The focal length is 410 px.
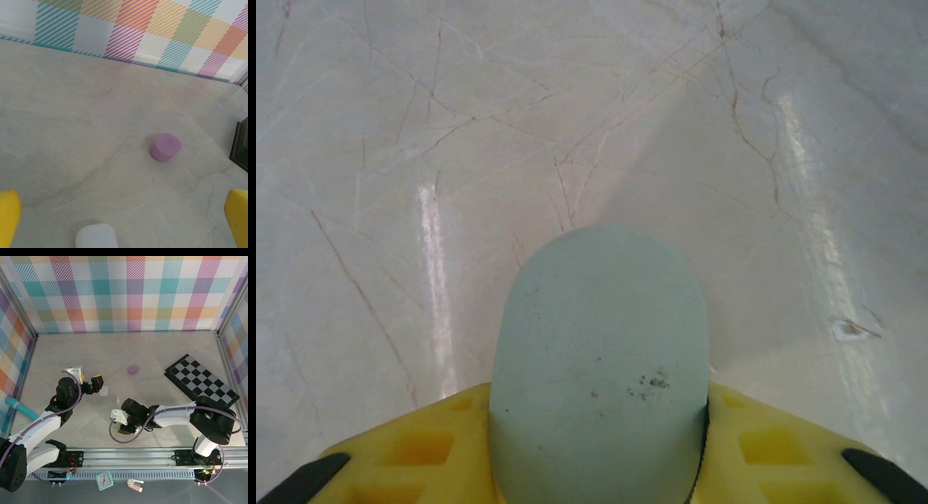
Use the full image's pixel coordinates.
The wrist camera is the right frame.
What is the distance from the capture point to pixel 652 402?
0.074 metres

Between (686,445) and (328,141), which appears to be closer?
(686,445)

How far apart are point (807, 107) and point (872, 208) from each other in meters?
0.033

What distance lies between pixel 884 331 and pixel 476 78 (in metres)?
0.128

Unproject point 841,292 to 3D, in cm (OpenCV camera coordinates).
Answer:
(6.5, 1.0, 10.5)

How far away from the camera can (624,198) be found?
110 millimetres

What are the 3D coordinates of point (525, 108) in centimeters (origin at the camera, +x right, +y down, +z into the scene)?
(-1.7, -4.1, 11.6)

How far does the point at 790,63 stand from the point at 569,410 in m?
0.111

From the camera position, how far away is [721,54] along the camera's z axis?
0.385 feet

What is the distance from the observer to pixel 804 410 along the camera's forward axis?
10.0 cm

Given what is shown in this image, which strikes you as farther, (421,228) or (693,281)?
(421,228)

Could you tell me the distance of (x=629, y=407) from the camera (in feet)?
0.240

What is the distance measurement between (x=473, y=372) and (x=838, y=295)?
95 mm

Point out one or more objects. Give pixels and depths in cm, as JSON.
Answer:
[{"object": "mint case", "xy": [598, 347], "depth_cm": 7.6}]

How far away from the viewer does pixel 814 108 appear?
114 millimetres

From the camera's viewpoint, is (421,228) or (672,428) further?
(421,228)

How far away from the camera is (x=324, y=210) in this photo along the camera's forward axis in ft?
0.367

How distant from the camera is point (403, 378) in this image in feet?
0.339
